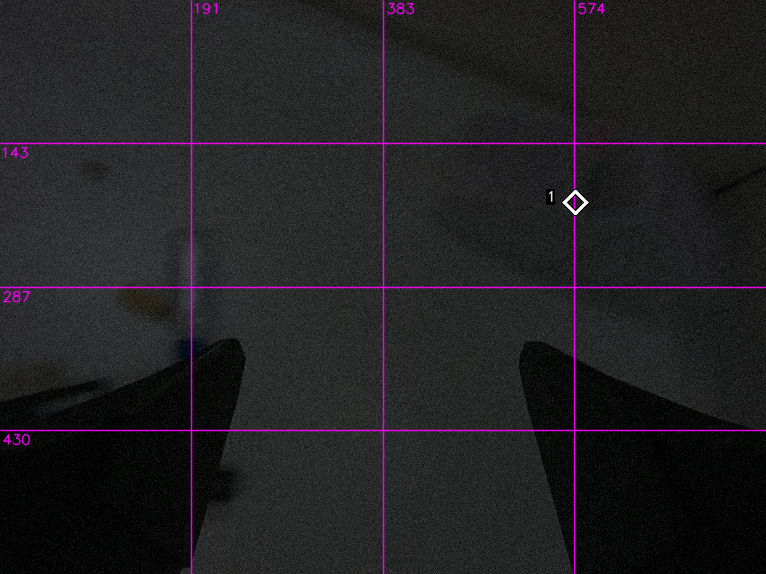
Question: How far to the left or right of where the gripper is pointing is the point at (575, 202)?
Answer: 16.8 cm right

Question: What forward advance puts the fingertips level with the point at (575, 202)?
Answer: 24.0 cm

